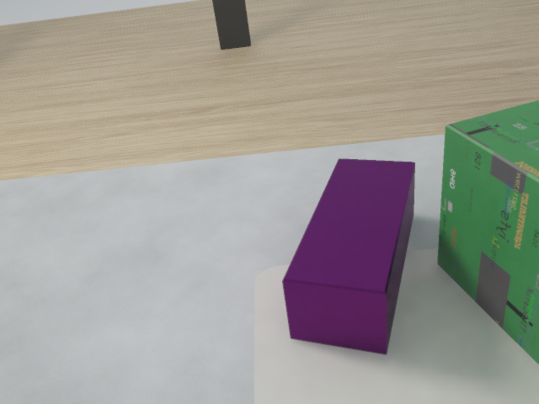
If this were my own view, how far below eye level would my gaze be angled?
~32 degrees

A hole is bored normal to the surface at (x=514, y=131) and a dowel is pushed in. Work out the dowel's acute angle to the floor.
~90 degrees

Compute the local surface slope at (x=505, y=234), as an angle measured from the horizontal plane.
~90 degrees

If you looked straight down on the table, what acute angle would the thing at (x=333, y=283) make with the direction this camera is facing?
~23 degrees

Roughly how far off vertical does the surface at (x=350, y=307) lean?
~0 degrees

